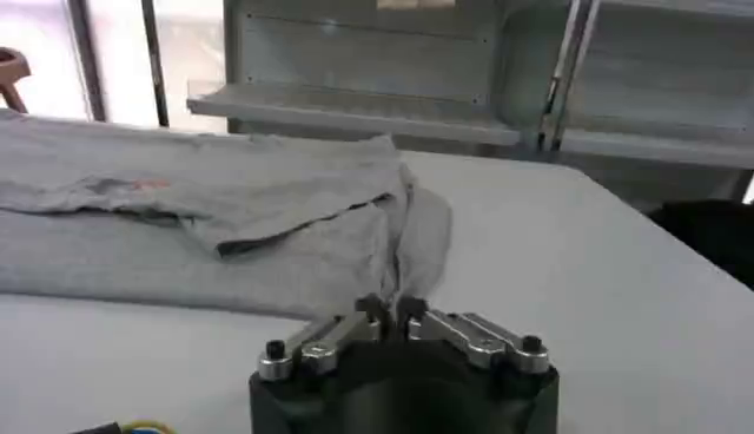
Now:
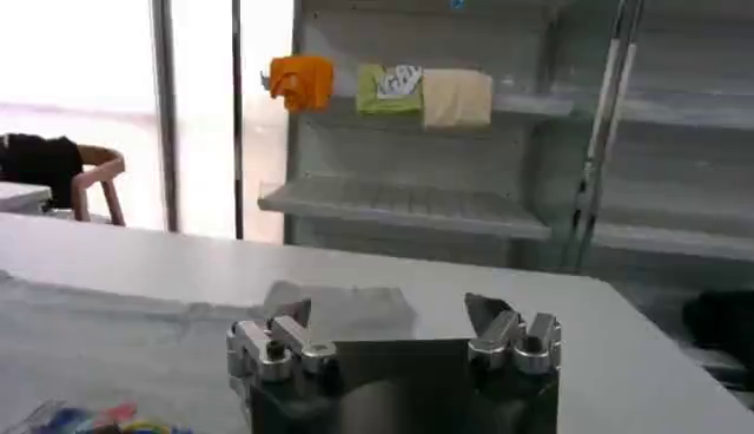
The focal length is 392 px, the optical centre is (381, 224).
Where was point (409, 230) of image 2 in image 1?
hidden
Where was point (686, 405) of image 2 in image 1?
[675, 284]
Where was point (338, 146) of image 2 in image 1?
[286, 45]
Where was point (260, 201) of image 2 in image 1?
[191, 101]
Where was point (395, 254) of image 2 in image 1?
hidden
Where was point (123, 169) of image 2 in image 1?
[27, 72]
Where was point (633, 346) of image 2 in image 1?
[611, 227]
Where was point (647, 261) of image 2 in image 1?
[615, 172]
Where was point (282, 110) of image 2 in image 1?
[219, 3]
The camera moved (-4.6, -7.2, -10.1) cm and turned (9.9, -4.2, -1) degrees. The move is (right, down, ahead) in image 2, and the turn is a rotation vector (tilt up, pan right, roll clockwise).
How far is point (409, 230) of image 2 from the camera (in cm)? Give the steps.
Same point in image 1: hidden, so can't triangulate
Estimated depth ≈ 154.5 cm
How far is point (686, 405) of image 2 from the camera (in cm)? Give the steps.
Same point in image 1: (675, 284)
Lens distortion: small
Without the rotation = (675, 284) rotated by (-9.9, 4.2, 1) degrees = (736, 368)
Parallax in x = 736 − 686 = 50 px
Pixels from centre = 736 − 381 = 355 px
Depth = (focal length × move right − pixels from centre × move ahead) / parallax = (392 × (-4.6) − 355 × (-10.1)) / 50 = (-1803.2 − (-3585.5)) / 50 = 1782.3 / 50 = 35.6 cm
